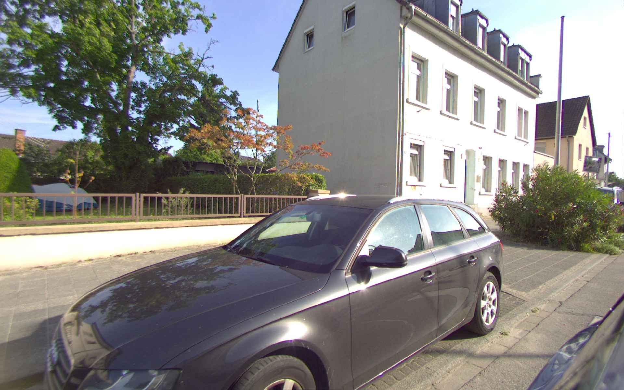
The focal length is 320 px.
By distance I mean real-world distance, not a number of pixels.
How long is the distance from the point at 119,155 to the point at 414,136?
14.9m

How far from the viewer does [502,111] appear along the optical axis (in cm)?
1821

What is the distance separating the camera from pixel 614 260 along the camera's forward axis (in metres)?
7.28

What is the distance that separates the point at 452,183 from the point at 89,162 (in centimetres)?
2167

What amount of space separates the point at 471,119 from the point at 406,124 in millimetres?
5219

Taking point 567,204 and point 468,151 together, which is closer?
point 567,204

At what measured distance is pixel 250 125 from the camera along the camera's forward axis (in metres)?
8.72

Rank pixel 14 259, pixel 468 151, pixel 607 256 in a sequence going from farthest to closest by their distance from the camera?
pixel 468 151 > pixel 607 256 > pixel 14 259

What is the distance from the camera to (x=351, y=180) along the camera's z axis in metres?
13.5

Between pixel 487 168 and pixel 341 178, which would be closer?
pixel 341 178

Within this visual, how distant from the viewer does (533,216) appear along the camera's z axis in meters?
9.25

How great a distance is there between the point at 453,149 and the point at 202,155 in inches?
863

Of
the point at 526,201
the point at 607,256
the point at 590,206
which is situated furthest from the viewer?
the point at 526,201

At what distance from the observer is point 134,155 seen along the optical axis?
53.7 ft

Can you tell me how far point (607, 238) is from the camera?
357 inches

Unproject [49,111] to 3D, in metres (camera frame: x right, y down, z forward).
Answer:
(-16.30, -4.85, 20.33)

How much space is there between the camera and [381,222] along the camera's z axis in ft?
13.0

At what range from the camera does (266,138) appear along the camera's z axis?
10.3 metres

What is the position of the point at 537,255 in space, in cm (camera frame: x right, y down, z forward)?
(527, 142, 742)

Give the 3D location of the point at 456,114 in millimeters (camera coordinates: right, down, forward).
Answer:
(6625, -3283, 14368)

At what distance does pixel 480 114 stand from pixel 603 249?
9.63 metres

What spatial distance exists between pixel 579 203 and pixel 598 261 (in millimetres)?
2829

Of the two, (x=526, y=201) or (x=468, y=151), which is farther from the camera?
(x=468, y=151)
